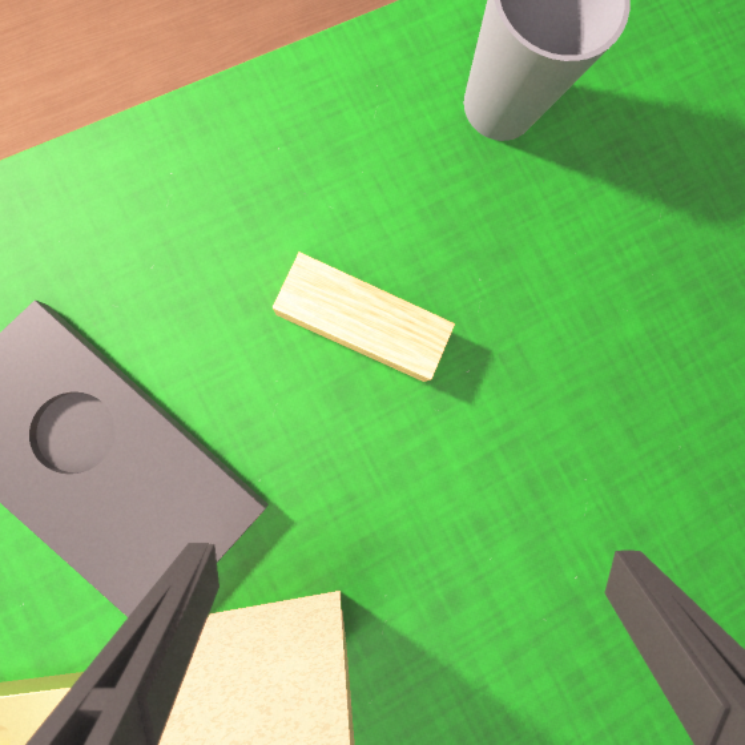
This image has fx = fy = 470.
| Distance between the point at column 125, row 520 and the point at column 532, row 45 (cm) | 34.3 cm |
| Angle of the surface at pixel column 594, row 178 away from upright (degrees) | 90° |
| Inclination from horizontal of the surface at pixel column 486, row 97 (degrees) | 83° |
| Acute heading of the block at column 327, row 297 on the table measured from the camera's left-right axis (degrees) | 24° |
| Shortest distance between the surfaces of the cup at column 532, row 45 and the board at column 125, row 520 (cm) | 28.0 cm |
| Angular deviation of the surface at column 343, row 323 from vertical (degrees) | 90° |
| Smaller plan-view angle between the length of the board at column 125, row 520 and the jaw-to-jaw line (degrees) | 41° |
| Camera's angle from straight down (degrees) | 7° |
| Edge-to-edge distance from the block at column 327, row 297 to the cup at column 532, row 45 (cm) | 13.6 cm |
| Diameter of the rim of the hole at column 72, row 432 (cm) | 4.8 cm |
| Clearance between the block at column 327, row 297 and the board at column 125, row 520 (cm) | 9.2 cm |
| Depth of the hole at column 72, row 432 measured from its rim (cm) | 0.7 cm |
